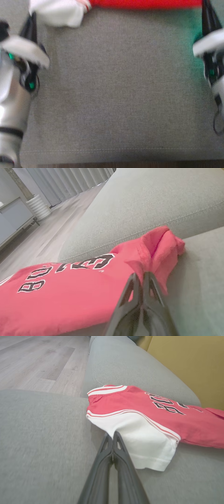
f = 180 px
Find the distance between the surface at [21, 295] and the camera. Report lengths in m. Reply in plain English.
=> The scene depth at the surface at [21, 295] is 0.27m.
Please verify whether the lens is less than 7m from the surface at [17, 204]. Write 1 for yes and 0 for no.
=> 1
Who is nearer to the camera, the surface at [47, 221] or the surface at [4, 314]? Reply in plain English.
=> Between the surface at [47, 221] and the surface at [4, 314], the one that comes first in depth is the surface at [4, 314].
